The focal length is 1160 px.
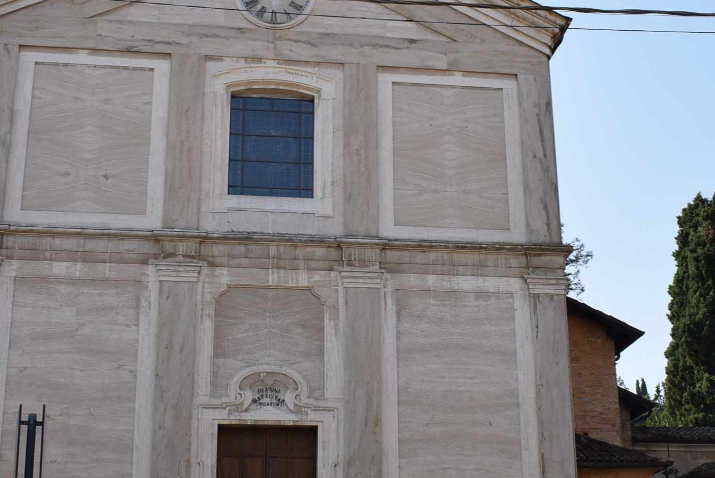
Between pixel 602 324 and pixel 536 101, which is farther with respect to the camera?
pixel 602 324

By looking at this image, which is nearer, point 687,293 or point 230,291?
point 230,291

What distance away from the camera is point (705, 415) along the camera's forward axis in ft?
119

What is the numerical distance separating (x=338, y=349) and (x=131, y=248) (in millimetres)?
3663

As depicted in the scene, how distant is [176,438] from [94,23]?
725cm

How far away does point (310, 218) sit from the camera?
62.9 feet

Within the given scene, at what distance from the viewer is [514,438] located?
1832 centimetres

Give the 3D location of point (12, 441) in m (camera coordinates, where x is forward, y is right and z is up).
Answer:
(17.14, -5.10, -3.00)

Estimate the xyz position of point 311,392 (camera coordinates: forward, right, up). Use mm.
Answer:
(18238, -724, -2413)

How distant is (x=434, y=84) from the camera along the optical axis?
20.2m

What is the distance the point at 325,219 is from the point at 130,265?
3271mm

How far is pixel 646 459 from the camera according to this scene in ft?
66.9

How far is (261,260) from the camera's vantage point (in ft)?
61.2

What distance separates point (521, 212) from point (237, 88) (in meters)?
5.31

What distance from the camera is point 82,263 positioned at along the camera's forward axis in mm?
18298

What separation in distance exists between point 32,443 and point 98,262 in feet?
36.4

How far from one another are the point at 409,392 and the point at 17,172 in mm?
7221

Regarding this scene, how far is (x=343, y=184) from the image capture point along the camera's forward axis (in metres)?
19.3

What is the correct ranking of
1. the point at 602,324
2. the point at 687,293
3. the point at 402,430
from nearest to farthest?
1. the point at 402,430
2. the point at 602,324
3. the point at 687,293

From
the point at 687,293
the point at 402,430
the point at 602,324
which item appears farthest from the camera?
the point at 687,293

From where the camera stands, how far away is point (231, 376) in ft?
59.6

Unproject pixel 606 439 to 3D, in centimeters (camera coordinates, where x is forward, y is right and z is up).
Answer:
(2401, 517, -417)

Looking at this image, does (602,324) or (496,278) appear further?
(602,324)
